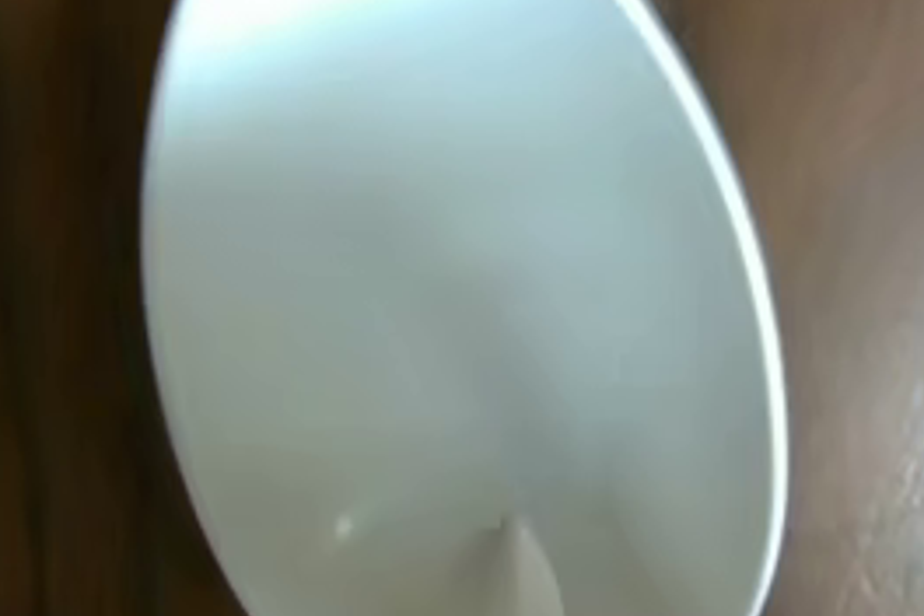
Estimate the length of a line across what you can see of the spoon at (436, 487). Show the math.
Physical span ≈ 3.9 cm
Endpoints: (204, 523), (782, 434)
Span in pixels = √((782 − 204)² + (523 − 434)²) = 585 px
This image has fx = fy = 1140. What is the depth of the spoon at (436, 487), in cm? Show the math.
Distance = focal length × physical span / span in pixels = 1140 × 3.9 / 585 = 7.6 cm
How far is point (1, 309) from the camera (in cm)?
7.8
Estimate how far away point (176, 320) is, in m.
0.07
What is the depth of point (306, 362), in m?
0.07
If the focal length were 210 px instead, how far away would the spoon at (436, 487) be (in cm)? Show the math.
Distance = focal length × physical span / span in pixels = 210 × 3.9 / 585 = 1.4 cm
